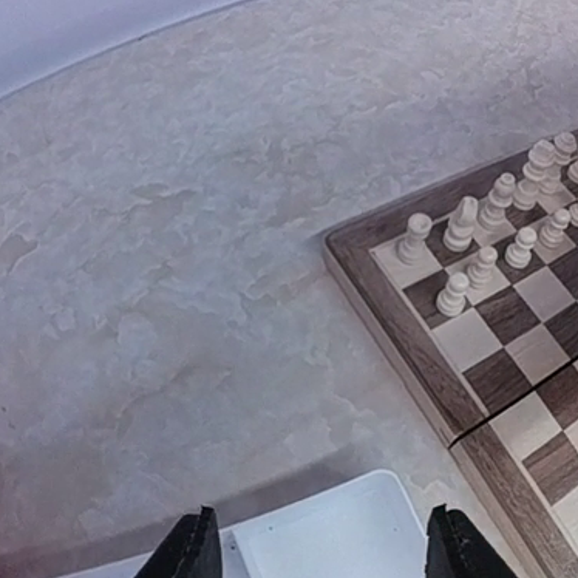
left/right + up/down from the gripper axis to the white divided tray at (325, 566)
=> Aligning the claw with the white divided tray at (325, 566) in the gripper frame takes 0.4 centimeters to the right and 15.9 centimeters down.
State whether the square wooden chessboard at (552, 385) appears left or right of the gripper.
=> I'd say right.
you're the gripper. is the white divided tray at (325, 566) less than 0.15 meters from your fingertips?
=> No.
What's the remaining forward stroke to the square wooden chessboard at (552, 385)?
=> Roughly 15.8 centimeters.
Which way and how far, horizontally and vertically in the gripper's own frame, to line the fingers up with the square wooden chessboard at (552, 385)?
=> It's 13.0 centimeters to the right and 9.4 centimeters down.
